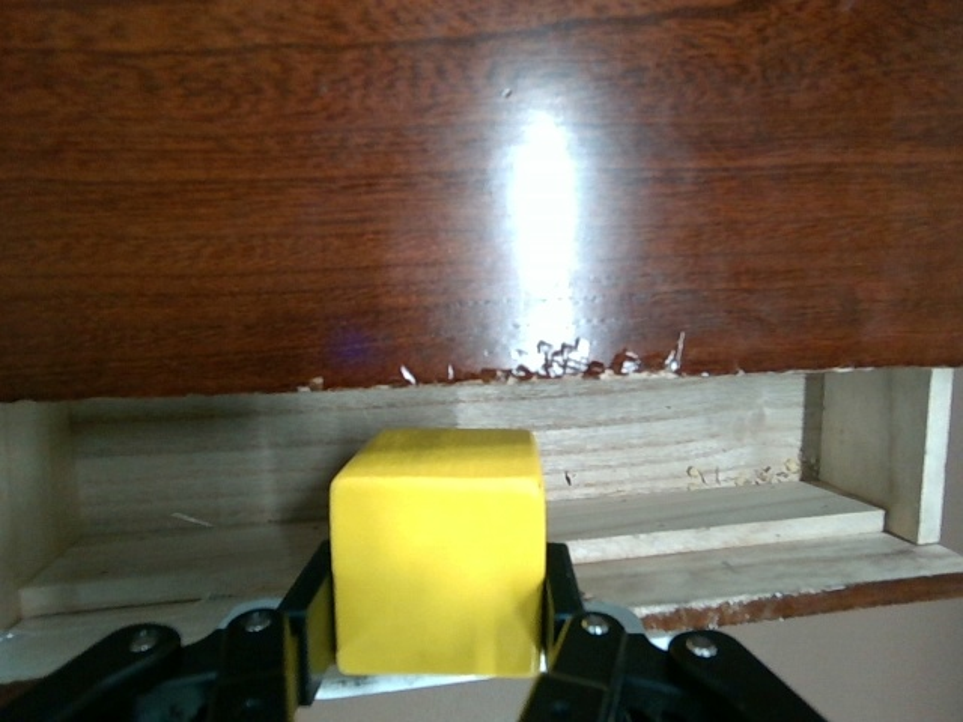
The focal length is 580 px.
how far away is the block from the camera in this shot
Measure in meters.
0.133
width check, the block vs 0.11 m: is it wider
no
